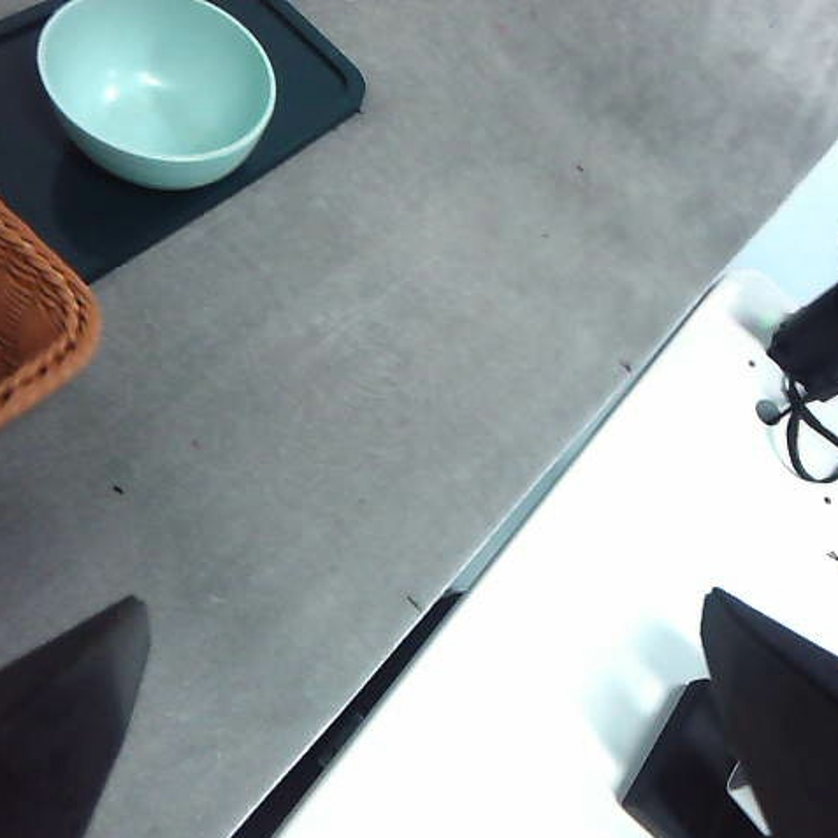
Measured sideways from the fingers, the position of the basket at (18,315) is 19.3cm left.
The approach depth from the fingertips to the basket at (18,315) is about 26.5cm.
